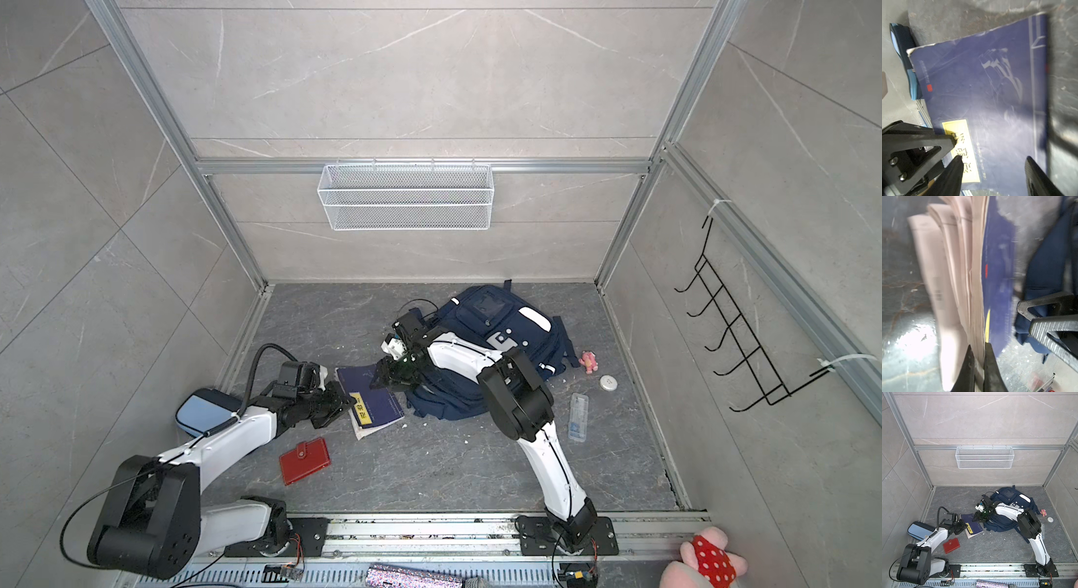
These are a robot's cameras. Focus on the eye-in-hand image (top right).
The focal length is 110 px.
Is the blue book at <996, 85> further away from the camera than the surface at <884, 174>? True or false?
false
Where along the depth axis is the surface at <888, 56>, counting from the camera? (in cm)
about 43 cm
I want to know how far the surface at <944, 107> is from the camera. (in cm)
about 13 cm
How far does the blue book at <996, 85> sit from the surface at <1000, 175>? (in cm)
about 10 cm
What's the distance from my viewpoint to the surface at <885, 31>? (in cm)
about 39 cm
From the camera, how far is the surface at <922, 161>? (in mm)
about 148 mm
